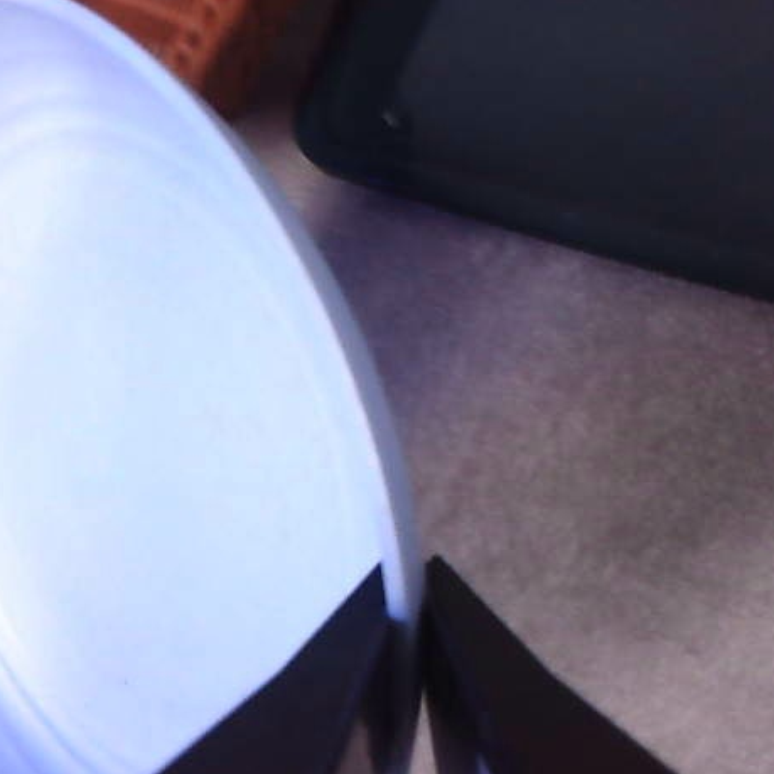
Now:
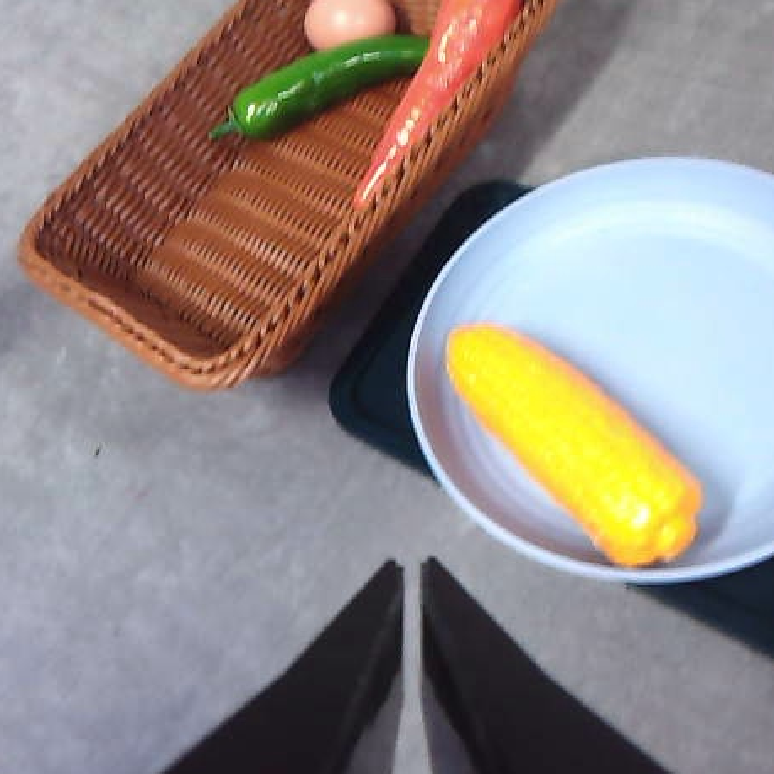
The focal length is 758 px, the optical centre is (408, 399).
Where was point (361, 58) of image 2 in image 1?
out of view
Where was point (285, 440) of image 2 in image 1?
hidden
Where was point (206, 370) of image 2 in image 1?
hidden
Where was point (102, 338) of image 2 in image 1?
hidden
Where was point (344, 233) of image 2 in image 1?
out of view
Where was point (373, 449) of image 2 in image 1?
[354, 185]
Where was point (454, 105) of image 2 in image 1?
out of view
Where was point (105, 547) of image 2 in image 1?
hidden
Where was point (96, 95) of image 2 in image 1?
out of view
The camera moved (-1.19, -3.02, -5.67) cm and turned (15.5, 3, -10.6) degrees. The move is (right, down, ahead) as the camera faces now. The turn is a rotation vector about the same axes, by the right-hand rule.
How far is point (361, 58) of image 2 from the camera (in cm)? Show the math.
Match in image 1: out of view, so can't triangulate
Estimated depth ≈ 45.8 cm
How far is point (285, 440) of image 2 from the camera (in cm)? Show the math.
Match in image 1: hidden, so can't triangulate
Estimated depth ≈ 38.6 cm
